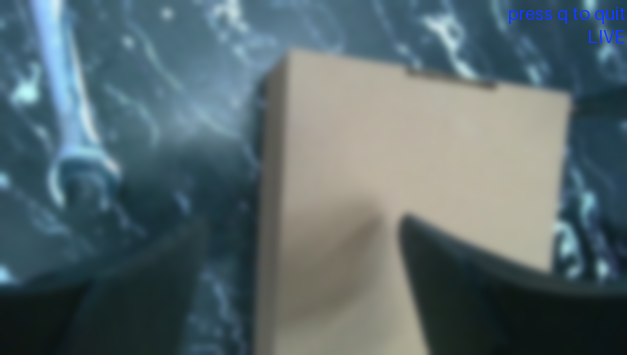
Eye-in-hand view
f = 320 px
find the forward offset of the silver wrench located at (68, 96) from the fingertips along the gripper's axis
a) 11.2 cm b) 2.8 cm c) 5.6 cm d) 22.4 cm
c)
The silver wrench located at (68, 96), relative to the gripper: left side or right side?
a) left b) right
a)
